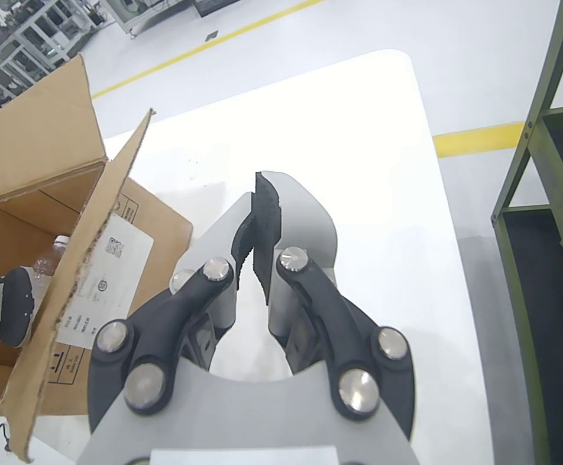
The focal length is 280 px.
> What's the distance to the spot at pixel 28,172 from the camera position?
Its depth is about 33.7 centimeters.
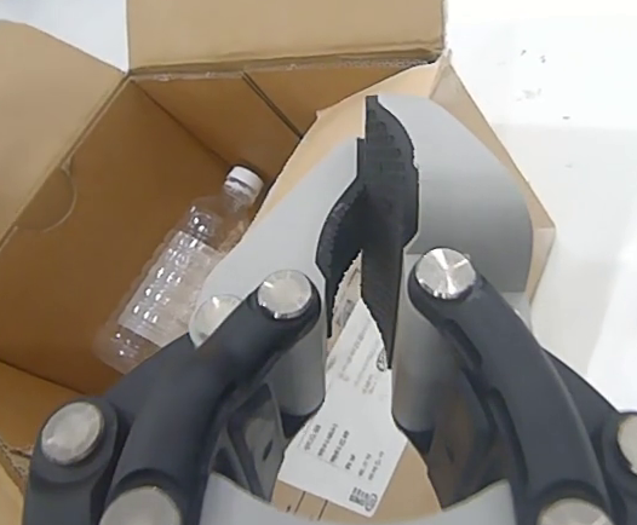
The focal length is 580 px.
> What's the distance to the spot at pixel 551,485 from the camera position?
Its depth is about 6.4 centimeters.
